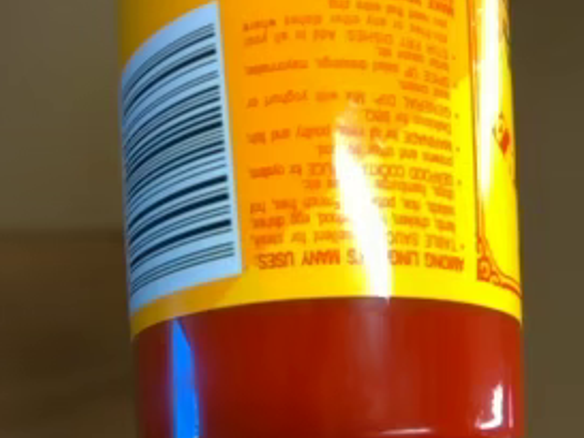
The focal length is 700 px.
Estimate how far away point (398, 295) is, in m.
0.07
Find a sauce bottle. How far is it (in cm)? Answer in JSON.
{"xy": [317, 139], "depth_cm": 7.1}
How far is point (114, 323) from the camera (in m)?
0.48
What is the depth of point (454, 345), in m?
0.07
